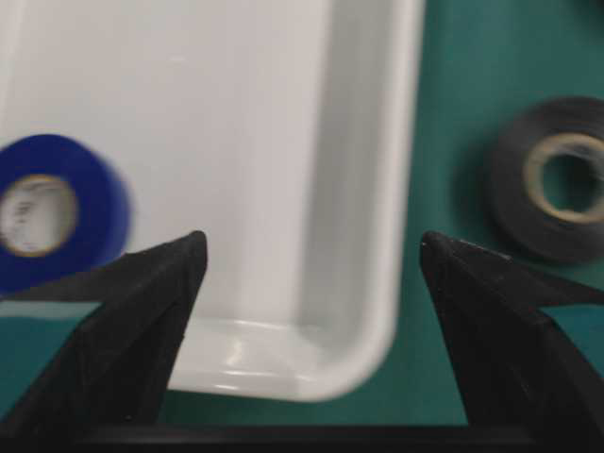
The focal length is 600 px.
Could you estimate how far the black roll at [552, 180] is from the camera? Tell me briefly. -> Approximately 26.0 centimeters.
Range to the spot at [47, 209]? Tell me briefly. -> Depth: 28.4 centimeters.
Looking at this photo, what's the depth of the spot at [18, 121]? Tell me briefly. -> Estimated at 29.6 centimeters.
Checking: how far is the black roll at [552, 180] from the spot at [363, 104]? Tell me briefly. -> Around 8.9 centimeters, point to point.
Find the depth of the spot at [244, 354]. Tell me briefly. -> About 24.2 centimeters from the camera.
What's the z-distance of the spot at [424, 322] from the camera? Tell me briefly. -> Roughly 25.5 centimeters from the viewpoint.
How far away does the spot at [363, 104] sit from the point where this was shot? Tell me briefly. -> The depth is 27.2 centimeters.
